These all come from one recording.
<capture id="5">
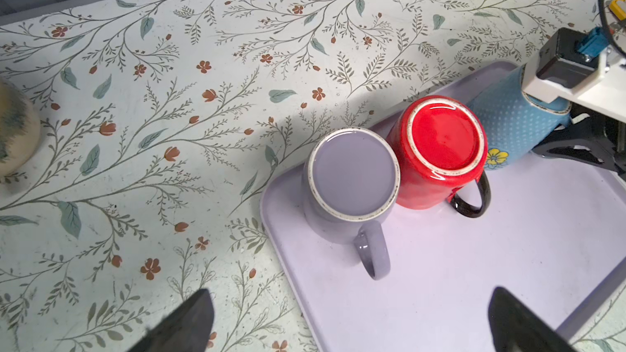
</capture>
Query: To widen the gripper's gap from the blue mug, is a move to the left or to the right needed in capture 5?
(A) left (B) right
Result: (A) left
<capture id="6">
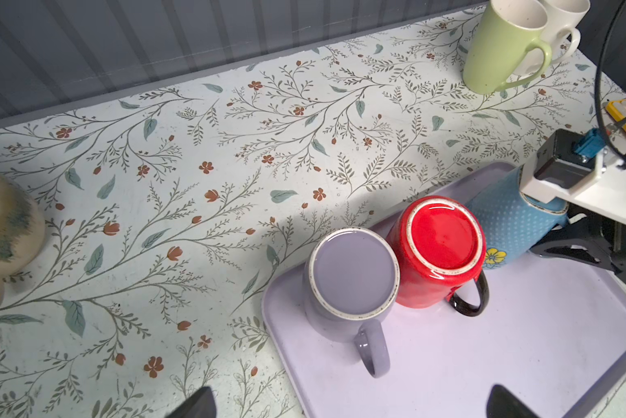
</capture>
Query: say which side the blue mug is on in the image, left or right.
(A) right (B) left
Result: (A) right
